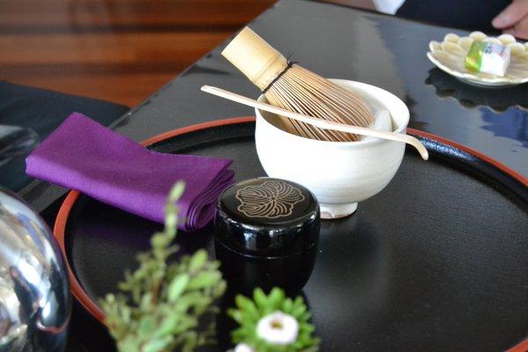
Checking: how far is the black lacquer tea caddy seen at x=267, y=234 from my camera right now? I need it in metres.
0.683 m

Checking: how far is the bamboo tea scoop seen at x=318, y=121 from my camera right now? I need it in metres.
0.771 m

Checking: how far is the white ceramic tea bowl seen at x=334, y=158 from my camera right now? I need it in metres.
0.754 m

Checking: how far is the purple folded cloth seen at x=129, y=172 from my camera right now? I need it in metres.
0.821 m

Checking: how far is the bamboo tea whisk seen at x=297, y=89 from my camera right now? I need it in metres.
0.806 m

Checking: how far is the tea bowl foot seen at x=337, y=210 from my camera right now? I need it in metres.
0.809 m

